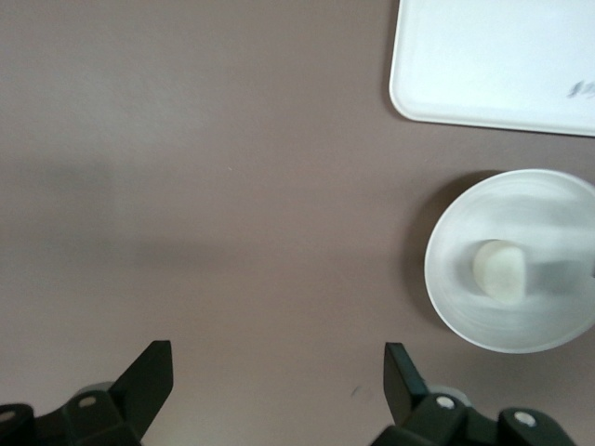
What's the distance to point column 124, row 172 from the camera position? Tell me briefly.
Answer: 39.9 centimeters from the camera.
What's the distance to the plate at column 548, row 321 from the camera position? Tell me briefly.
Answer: 41.2 centimeters from the camera.
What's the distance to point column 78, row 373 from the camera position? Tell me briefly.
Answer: 46.1 centimeters from the camera.
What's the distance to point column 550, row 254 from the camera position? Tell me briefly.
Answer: 40.4 centimeters from the camera.
